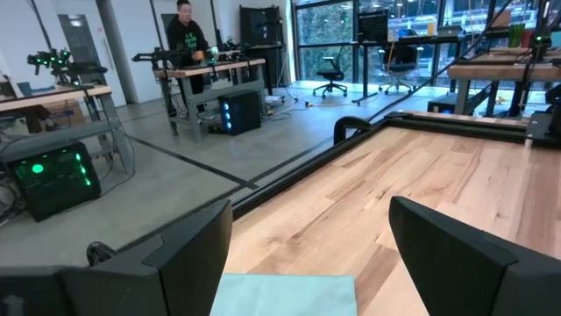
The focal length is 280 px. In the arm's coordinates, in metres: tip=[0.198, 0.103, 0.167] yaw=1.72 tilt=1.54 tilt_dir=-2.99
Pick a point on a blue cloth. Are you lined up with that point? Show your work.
Blue cloth: at (252, 295)
Spot straight below the gripper: below the picture
Error right in the picture ≈ -0.052 m
Error up in the picture ≈ 0.129 m
Picture right, in the arm's axes = (cos(yaw), sin(yaw)) = (cos(1.72), sin(1.72)) = (-0.149, 0.989)
Picture up, in the arm's axes = (-sin(yaw), cos(yaw)) = (-0.989, -0.149)
Move = error right · picture right + error up · picture up = -0.052 · (-0.149, 0.989) + 0.129 · (-0.989, -0.149) = (-0.120, -0.071) m
Target = tip + move = (0.198, 0.103) + (-0.120, -0.071) = (0.078, 0.032) m
Distance to move = √((-0.120)² + (-0.071)²) = 0.139 m
Lined up (within 0.02 m)? 0.139 ≥ 0.02, so no
